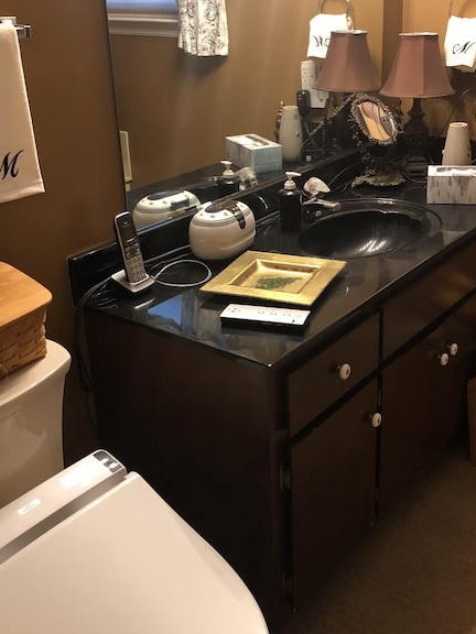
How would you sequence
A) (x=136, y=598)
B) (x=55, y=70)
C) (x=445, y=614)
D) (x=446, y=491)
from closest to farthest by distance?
1. (x=136, y=598)
2. (x=55, y=70)
3. (x=445, y=614)
4. (x=446, y=491)

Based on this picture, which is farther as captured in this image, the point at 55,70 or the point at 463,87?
the point at 463,87

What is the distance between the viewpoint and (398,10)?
7.78ft

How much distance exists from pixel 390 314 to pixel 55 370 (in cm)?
73

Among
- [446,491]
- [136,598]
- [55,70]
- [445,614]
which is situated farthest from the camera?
[446,491]

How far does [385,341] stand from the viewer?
5.40ft

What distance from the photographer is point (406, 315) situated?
170 cm

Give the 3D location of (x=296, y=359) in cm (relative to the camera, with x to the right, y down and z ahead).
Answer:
(11, 8, 138)

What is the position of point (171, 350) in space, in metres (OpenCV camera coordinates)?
(-0.13, 0.07, 1.49)

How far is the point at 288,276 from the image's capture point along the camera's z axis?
1.62m

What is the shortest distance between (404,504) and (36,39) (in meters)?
1.53

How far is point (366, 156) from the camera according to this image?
2.25 metres

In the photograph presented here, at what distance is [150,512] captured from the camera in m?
1.32

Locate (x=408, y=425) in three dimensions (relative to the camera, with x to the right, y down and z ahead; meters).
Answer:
(0.44, 0.28, 1.88)

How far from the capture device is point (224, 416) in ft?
4.80

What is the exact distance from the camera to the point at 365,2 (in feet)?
7.53

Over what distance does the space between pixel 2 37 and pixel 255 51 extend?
1.05 m

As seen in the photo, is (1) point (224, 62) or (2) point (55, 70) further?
(1) point (224, 62)

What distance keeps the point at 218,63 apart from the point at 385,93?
1.82 feet

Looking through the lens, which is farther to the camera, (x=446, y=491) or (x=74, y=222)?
(x=446, y=491)

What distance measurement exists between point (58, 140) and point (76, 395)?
59cm

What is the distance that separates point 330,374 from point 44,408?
55 cm

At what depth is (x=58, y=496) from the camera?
1310 millimetres
